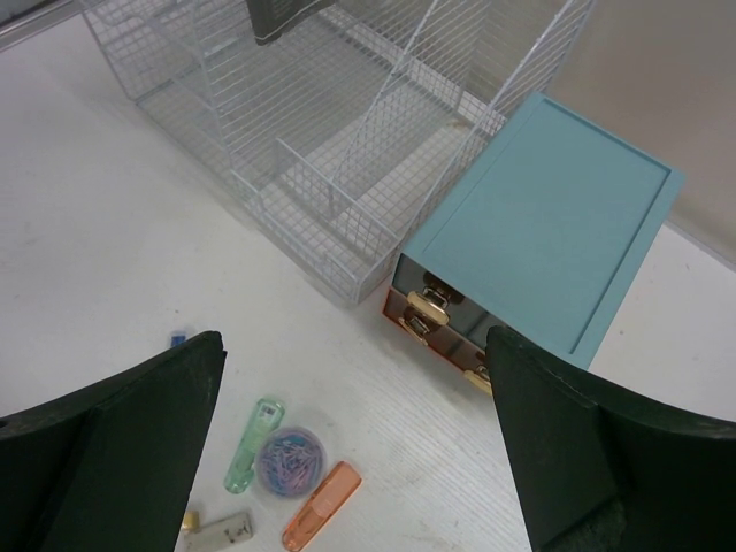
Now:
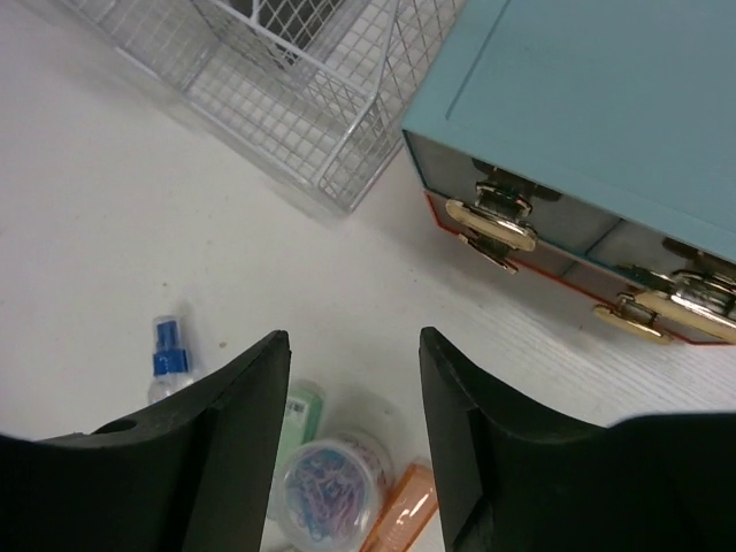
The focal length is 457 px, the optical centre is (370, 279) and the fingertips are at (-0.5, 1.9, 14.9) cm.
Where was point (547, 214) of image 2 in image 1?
[453, 310]
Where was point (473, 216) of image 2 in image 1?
[420, 301]
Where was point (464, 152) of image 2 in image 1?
[424, 268]
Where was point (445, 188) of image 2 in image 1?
[403, 288]
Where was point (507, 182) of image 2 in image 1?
[440, 288]
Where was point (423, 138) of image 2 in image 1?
[408, 258]
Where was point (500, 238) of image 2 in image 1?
[431, 315]
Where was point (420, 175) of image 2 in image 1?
[393, 279]
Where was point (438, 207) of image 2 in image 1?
[394, 299]
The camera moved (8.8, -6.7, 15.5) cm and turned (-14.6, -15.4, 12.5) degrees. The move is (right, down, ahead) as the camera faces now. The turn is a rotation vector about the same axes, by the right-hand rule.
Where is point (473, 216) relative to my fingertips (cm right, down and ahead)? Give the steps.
Same point in image 1: (420, 301)
Lens distortion: small
Corrected for the turn = (420, 301) rotated by (14.6, 15.4, -12.5) degrees = (544, 154)
Shift in x = 544 − 473 = 71 px
Pixels from centre = 544 − 370 = 174 px
Depth = (focal length × move right − pixels from centre × move ahead) ÷ shift = (457 × 8.8 − 174 × 15.5) ÷ 71 = (4021.6 − 2697) ÷ 71 = 1324.6 ÷ 71 = 18.7 cm
Right of the camera = (x − centre x) × depth ÷ focal length = (473 − 370) × 18.7 ÷ 457 = 4.2 cm
Down from the camera = (y − centre y) × depth ÷ focal length = (216 − 279) × 18.7 ÷ 457 = -2.6 cm
From the fingertips = (right, down, depth) − fingertips = (4.2, -2.6, 18.7) − (-0.5, 1.9, 14.9) = (4.7, -4.5, 3.8) cm
Between the fingers? no
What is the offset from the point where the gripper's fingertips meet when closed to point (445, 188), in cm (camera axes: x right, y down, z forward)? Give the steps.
Same point in image 1: (403, 288)
Lens distortion: small
Corrected for the turn = (403, 288) rotated by (14.6, 15.4, -12.5) degrees = (523, 144)
Shift in x = 523 − 445 = 78 px
Pixels from centre = 523 − 370 = 153 px
Depth = (focal length × move right − pixels from centre × move ahead) ÷ shift = (457 × 8.8 − 153 × 15.5) ÷ 78 = (4021.6 − 2371.5) ÷ 78 = 1650.1 ÷ 78 = 21.2 cm
Right of the camera = (x − centre x) × depth ÷ focal length = (445 − 370) × 21.2 ÷ 457 = 3.5 cm
Down from the camera = (y − centre y) × depth ÷ focal length = (188 − 279) × 21.2 ÷ 457 = -4.2 cm
From the fingertips = (right, down, depth) − fingertips = (3.5, -4.2, 21.2) − (-0.5, 1.9, 14.9) = (4.0, -6.1, 6.3) cm
Between the fingers? no
